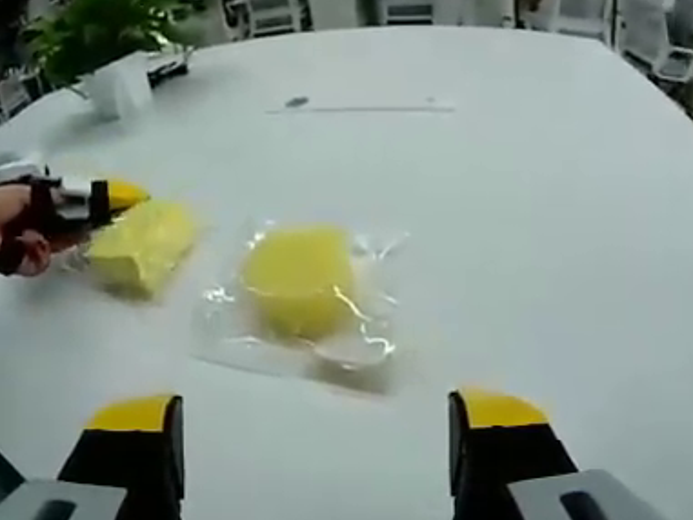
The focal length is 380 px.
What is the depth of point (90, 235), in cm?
36.1
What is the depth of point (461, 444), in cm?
7.5
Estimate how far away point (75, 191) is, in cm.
32.7
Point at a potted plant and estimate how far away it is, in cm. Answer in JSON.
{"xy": [88, 46], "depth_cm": 60.4}
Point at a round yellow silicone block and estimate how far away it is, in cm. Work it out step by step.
Pixel: (299, 271)
Opposite edges: (244, 283), (353, 283)
Apparent span = 353 - 244 = 109 px
Actual span ~ 7.4 cm
Depth = focal length * actual span / apparent span = 380 * 7.4 / 109 = 25.8 cm
